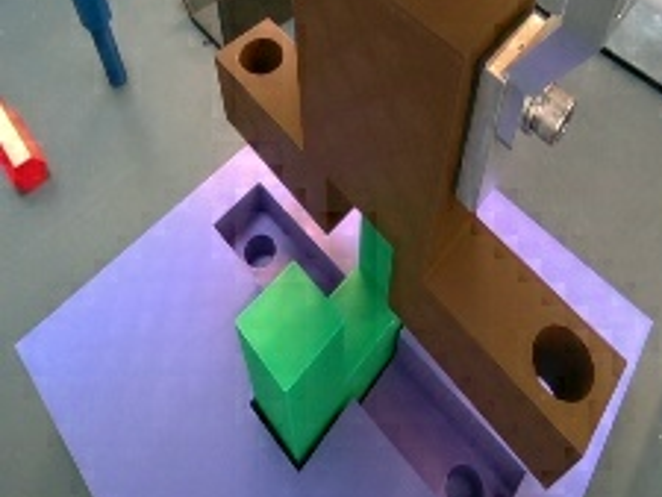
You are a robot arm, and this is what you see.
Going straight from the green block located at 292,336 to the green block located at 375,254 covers 0.06 meters.
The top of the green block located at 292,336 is 0.11 meters above the work surface.
